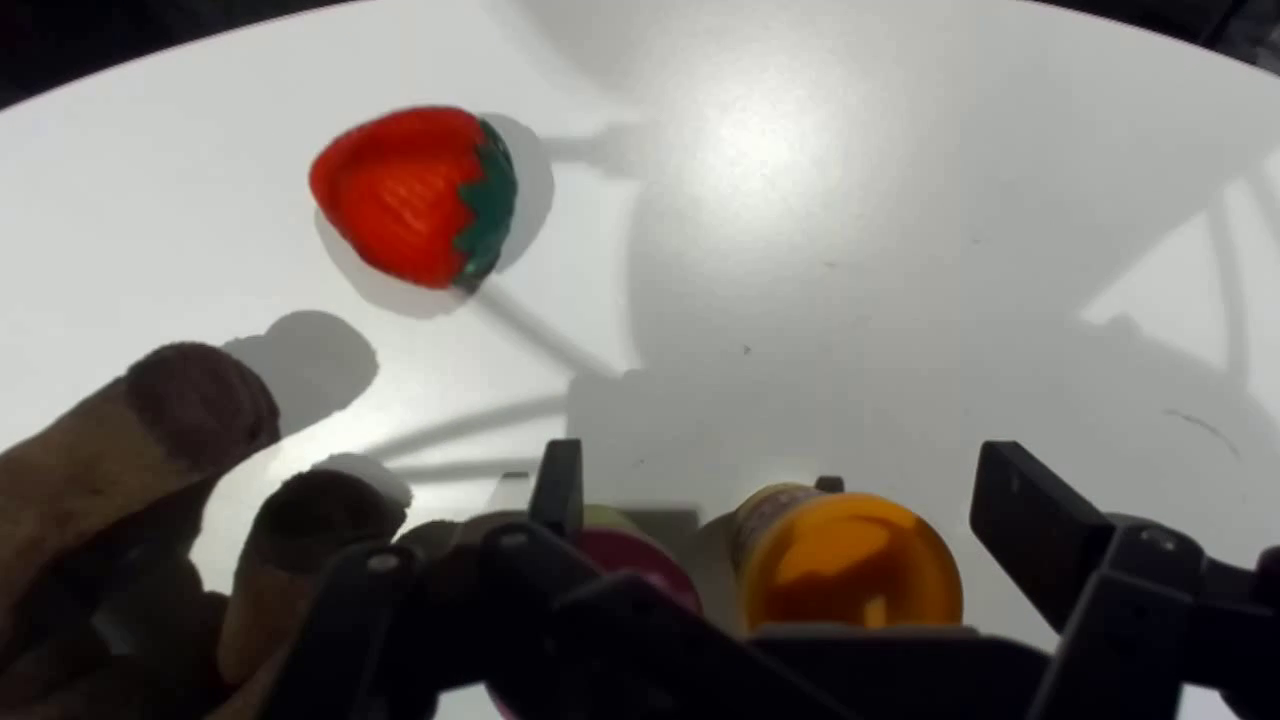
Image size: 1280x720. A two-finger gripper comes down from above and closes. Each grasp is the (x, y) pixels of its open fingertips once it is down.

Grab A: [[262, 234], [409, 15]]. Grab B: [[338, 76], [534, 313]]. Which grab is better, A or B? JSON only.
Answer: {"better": "B", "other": "slips"}

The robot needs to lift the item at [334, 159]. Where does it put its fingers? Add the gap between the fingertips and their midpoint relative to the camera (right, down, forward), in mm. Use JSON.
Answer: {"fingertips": [[360, 303], [513, 95]], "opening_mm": 70, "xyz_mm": [-56, -45, 200]}

